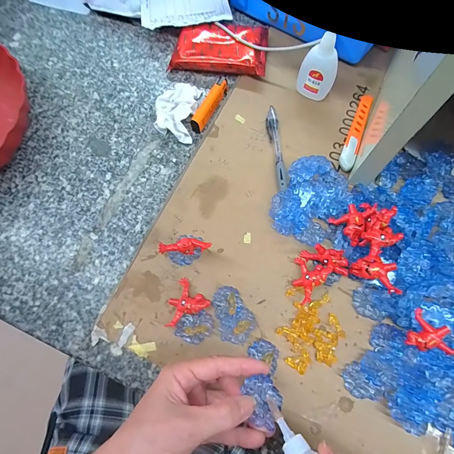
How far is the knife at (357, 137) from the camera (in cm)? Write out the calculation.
Edges: (367, 95), (343, 171)
Real span parallel to the image plane: about 10.1 cm
Span in the image = sqrt((367 - 343)^2 + (171 - 95)^2) = 80 px
Focal length: about 300 px
Distance from the camera = focal length * real span / span in the image = 300 * 10.1 / 80 = 37.9 cm
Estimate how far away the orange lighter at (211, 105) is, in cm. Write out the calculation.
Edges: (225, 78), (193, 130)
Real span parallel to the image plane: about 8.1 cm
Span in the image = sqrt((225 - 193)^2 + (130 - 78)^2) = 61 px
Distance from the camera = focal length * real span / span in the image = 300 * 8.1 / 61 = 39.8 cm
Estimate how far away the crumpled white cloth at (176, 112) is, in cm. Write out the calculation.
Edges: (190, 84), (178, 140)
Real span parallel to the image plane: about 7.6 cm
Span in the image = sqrt((190 - 178)^2 + (140 - 84)^2) = 57 px
Distance from the camera = focal length * real span / span in the image = 300 * 7.6 / 57 = 40.0 cm
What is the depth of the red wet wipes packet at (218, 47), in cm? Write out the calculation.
Edges: (174, 48), (266, 54)
Real span parallel to the image plane: about 13.0 cm
Span in the image = sqrt((266 - 174)^2 + (54 - 48)^2) = 92 px
Distance from the camera = focal length * real span / span in the image = 300 * 13.0 / 92 = 42.4 cm
